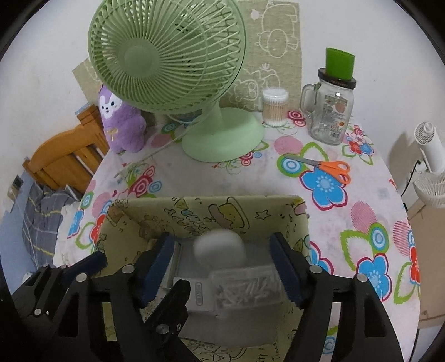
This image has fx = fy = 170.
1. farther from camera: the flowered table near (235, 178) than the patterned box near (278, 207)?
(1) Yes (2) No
1
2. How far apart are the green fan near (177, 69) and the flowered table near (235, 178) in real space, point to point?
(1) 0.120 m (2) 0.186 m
2
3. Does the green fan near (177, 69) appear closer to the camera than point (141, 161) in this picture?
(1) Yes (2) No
1
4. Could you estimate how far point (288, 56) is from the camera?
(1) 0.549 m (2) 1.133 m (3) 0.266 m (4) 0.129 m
3
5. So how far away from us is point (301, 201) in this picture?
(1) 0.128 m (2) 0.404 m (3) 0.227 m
1
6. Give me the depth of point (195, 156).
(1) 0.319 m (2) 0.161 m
1
